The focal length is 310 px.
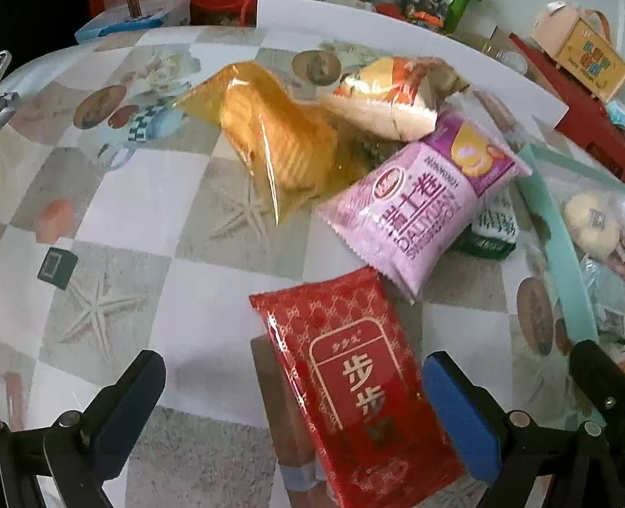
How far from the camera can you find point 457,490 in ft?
0.35

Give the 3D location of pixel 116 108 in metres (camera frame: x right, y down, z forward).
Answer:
(-0.140, -0.108, 0.173)

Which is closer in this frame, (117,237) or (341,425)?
(341,425)

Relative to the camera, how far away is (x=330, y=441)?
103 mm

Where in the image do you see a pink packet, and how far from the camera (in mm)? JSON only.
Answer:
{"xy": [424, 207], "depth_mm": 127}

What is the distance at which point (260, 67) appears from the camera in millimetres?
134

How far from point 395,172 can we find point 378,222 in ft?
0.08

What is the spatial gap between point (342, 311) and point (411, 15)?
519 millimetres

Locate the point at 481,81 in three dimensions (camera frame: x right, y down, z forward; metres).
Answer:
(0.201, -0.202, 0.281)

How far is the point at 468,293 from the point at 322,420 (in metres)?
0.10

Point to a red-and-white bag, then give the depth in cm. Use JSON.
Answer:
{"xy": [394, 97], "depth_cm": 12.5}

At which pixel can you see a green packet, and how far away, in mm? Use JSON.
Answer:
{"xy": [491, 230], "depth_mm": 151}

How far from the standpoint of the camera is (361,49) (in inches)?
9.58

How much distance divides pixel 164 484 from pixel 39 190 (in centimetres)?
18.3

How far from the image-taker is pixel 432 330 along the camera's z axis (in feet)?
0.47

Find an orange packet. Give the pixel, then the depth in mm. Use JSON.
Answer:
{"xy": [278, 142], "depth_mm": 132}

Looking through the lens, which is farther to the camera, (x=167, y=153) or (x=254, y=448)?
(x=167, y=153)

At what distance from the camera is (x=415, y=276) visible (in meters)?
0.13

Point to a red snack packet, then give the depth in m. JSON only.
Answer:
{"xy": [356, 380], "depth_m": 0.115}

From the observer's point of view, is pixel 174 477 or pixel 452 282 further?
pixel 452 282

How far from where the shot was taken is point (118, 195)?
0.14m

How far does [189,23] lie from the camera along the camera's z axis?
331mm
